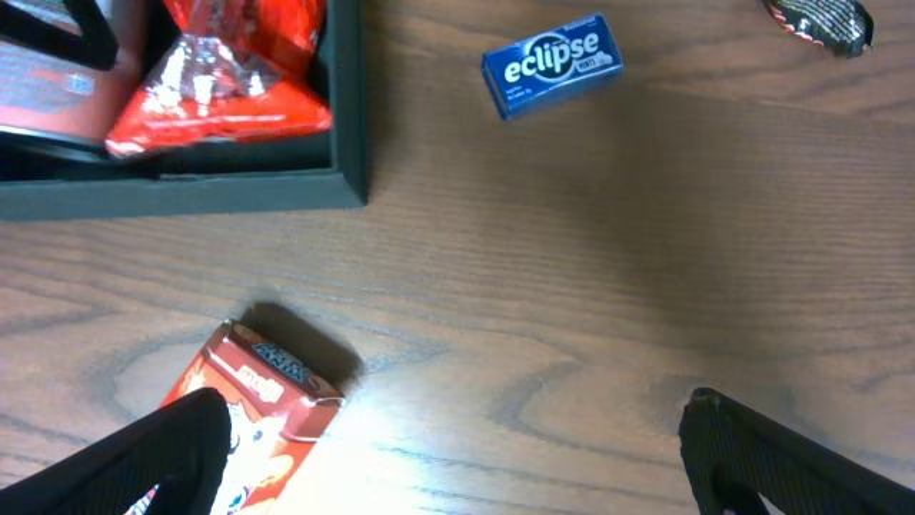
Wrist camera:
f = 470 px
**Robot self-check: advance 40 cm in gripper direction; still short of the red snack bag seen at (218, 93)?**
No.

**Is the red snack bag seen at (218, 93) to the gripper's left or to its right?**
Left.

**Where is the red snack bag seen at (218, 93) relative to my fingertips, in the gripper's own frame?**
11.7 cm to the left; 4.9 cm up; 16.6 cm forward.

